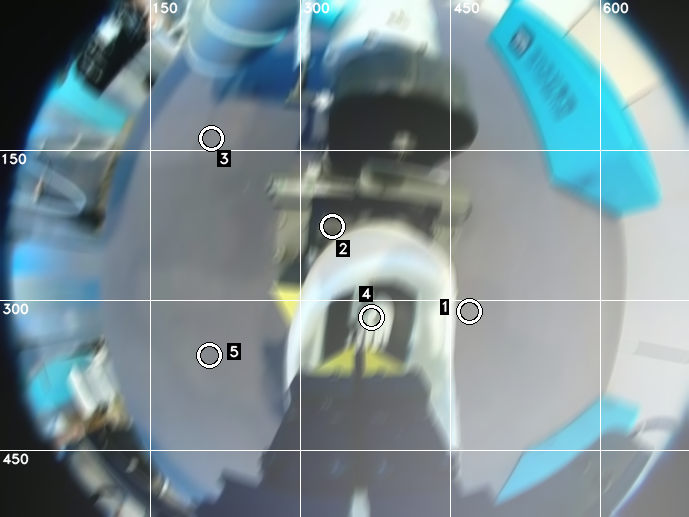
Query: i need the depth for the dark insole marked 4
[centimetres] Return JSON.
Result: {"estimate_cm": 14.4}
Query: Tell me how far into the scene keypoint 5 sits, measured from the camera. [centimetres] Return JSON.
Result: {"estimate_cm": 17.2}
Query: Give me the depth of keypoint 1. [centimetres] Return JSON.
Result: {"estimate_cm": 19.1}
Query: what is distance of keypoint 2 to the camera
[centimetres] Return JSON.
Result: {"estimate_cm": 18.5}
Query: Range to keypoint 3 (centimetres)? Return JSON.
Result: {"estimate_cm": 18.0}
